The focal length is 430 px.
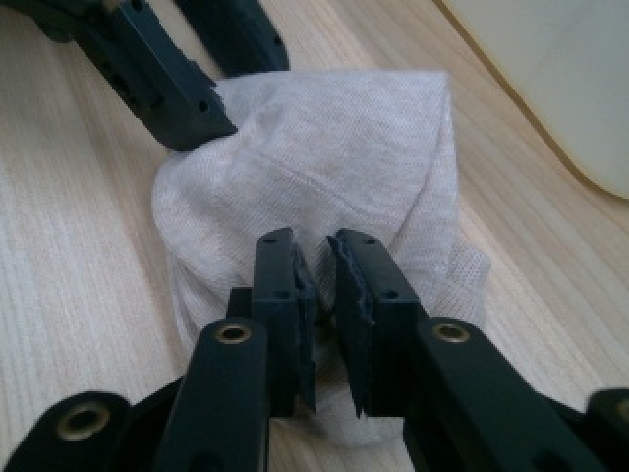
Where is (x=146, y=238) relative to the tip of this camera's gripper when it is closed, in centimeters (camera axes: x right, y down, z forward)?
(-4.8, -0.6, 0.7)

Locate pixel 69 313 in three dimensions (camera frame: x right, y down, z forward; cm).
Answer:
(-6.5, 2.1, 10.7)

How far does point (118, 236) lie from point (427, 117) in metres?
0.089

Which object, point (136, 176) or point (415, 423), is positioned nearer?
point (415, 423)

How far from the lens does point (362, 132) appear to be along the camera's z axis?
0.332 feet

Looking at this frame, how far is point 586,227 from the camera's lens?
145 mm

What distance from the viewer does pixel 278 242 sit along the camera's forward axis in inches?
3.36

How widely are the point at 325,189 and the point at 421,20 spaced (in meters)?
0.120

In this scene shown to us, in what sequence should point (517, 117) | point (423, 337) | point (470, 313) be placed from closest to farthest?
point (423, 337) < point (470, 313) < point (517, 117)

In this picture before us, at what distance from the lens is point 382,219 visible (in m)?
0.098

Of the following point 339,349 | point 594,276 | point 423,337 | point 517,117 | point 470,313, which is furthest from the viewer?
point 517,117

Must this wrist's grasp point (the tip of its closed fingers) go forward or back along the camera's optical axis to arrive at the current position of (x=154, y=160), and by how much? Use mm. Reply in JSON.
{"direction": "forward", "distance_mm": 19}

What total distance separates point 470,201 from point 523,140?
3.6cm

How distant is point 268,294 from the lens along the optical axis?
6.6cm

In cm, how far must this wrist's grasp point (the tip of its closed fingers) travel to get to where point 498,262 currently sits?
6.0

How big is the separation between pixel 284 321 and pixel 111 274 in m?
0.071

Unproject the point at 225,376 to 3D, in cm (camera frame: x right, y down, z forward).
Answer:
(-1.1, 1.7, 5.2)

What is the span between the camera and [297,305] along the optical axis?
0.222 feet

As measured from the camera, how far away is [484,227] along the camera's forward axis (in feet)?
0.457

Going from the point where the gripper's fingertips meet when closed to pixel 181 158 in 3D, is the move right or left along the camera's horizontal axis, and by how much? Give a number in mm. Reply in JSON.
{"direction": "left", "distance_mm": 35}

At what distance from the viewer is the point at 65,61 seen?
142mm

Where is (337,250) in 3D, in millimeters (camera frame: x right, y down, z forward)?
(4, 3, 89)

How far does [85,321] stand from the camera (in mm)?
107

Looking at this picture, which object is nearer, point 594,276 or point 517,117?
point 594,276

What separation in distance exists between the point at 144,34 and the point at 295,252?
65mm

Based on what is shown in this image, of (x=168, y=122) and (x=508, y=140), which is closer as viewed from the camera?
(x=168, y=122)

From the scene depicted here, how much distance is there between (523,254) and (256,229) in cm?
8.8
